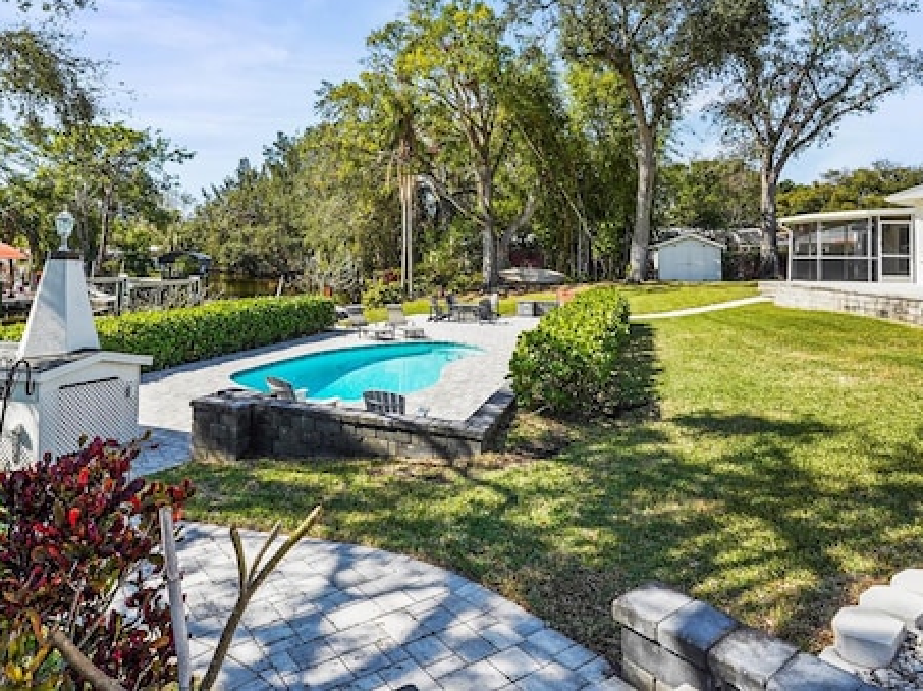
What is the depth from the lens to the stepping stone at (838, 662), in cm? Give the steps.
Edge pixels: (822, 649), (862, 675)
Actual size parallel to the image plane ≈ 22.6 cm
Size in pixels = √((862 - 822)² + (675 - 649)²) = 48 px
Focal length ≈ 650 px
Distance from the camera = focal length × actual size / size in pixels = 650 × 22.6 / 48 = 306.0 cm
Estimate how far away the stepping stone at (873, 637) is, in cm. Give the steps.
Edge pixels: (831, 630), (906, 630)
Actual size parallel to the image plane ≈ 36.0 cm
Size in pixels = 906 - 831 = 75 px
Distance from the camera = focal length × actual size / size in pixels = 650 × 36.0 / 75 = 312.0 cm
